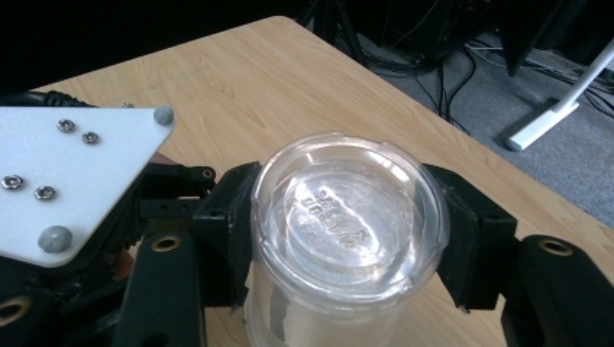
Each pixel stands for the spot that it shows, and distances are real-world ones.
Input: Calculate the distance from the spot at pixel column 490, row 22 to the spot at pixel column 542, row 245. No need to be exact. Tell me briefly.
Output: Best guess: 2036 millimetres.
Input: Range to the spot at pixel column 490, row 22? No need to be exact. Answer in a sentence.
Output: The depth is 1675 millimetres.
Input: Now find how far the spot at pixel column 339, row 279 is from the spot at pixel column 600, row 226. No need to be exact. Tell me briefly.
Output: Roughly 379 millimetres.
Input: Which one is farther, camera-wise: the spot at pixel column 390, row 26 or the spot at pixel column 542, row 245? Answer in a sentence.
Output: My answer is the spot at pixel column 390, row 26.
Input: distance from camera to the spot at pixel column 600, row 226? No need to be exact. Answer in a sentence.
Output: I'd estimate 317 millimetres.
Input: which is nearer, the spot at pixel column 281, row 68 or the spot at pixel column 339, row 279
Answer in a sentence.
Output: The nearer one is the spot at pixel column 339, row 279.
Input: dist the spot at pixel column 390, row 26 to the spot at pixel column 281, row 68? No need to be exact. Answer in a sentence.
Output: I'd say 1221 millimetres.
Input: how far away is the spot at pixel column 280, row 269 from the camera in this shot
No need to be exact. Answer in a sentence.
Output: It's about 75 millimetres away.
